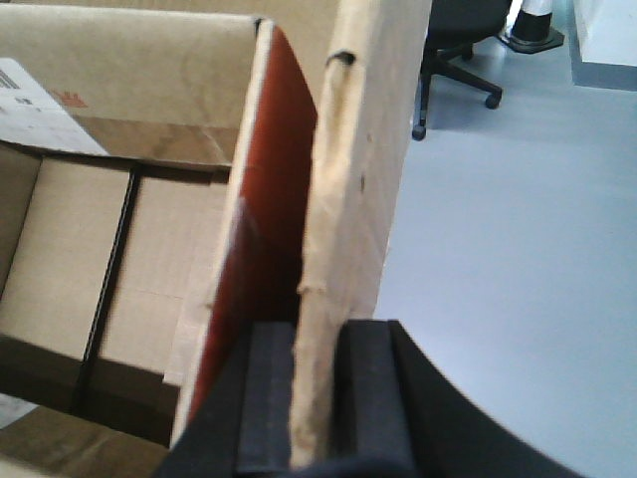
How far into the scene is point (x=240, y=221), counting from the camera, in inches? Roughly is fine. 5 in.
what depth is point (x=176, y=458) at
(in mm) 66 mm.
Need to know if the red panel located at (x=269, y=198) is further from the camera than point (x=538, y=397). Nope.
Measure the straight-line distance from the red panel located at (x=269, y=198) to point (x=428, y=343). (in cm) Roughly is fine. 121 cm.
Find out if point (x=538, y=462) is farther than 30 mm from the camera Yep.
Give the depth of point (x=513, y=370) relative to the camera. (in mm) 1231 mm.
